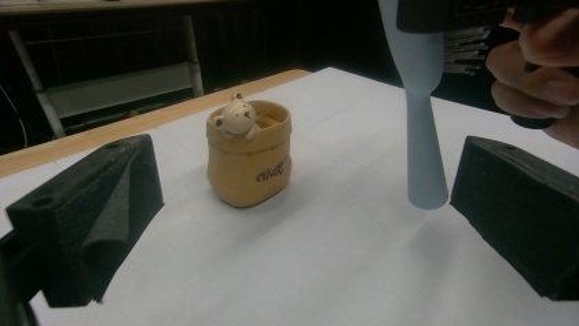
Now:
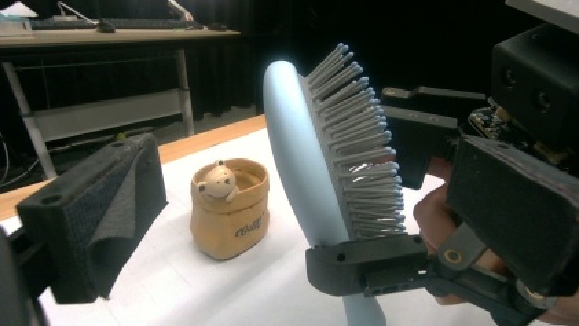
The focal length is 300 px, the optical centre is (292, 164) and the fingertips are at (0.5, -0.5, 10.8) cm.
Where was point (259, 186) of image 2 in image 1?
[281, 124]
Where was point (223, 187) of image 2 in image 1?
[242, 122]
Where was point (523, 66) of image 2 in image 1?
out of view
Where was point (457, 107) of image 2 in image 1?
out of view
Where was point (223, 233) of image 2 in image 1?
[243, 176]
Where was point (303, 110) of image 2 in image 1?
out of view
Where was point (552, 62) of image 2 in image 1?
out of view
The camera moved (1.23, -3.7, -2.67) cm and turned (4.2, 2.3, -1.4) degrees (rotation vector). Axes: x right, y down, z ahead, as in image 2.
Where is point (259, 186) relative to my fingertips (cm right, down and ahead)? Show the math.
Match in image 1: (281, 124)
Lens distortion: small
With the camera's turn undone = (281, 124) rotated by (-4.2, -2.3, 1.4) degrees = (270, 146)
Shift in y = 146 - 186 = -40 px
Pixels from centre = 146 - 164 = -18 px
Depth = (focal length · move down - pixels from centre · move ahead) / shift = (300 · (-3.7) - (-18) · (-2.67)) / (-40) = (-1110 - 48.06) / (-40) = -1158.06 / (-40) = 29.0 cm
Right of the camera = (x - centre x) · depth / focal length = (259 - 292) · 29.0 / 300 = -3.2 cm
Down from the camera = (y - centre y) · depth / focal length = (186 - 164) · 29.0 / 300 = 2.1 cm
Offset = (right, down, depth) - fingertips = (-3.2, 2.1, 29.0) - (0.5, -0.5, 10.8) = (-3.7, 2.6, 18.2) cm
If I closed now, would that point be between the fingertips? no
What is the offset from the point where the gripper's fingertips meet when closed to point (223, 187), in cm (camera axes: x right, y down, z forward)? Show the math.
Match in image 1: (242, 122)
Lens distortion: small
With the camera's turn undone = (242, 122) rotated by (-4.2, -2.3, 1.4) degrees = (231, 143)
Shift in y = 143 - 187 = -44 px
Pixels from centre = 143 - 164 = -21 px
Depth = (focal length · move down - pixels from centre · move ahead) / shift = (300 · (-3.7) - (-21) · (-2.67)) / (-44) = (-1110 - 56.07) / (-44) = -1166.07 / (-44) = 26.5 cm
Right of the camera = (x - centre x) · depth / focal length = (223 - 292) · 26.5 / 300 = -6.1 cm
Down from the camera = (y - centre y) · depth / focal length = (187 - 164) · 26.5 / 300 = 2.0 cm
Offset = (right, down, depth) - fingertips = (-6.1, 2.0, 26.5) - (0.5, -0.5, 10.8) = (-6.6, 2.5, 15.7) cm
If I closed now, would that point be between the fingertips? no
